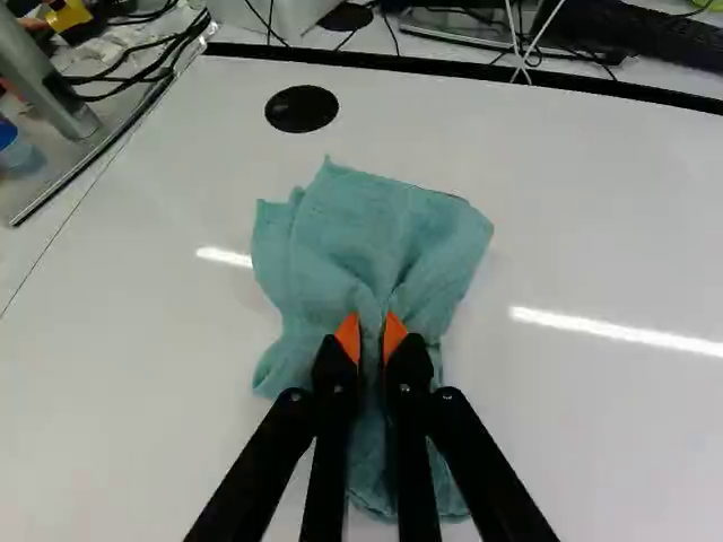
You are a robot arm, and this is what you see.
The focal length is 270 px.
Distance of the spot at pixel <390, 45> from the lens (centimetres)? 37.4
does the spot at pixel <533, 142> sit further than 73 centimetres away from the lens No.
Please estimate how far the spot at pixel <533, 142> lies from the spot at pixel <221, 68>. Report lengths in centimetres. 41.9
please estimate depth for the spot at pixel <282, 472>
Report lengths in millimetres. 107
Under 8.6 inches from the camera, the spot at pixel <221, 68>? No.
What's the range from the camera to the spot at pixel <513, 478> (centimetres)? 8.9
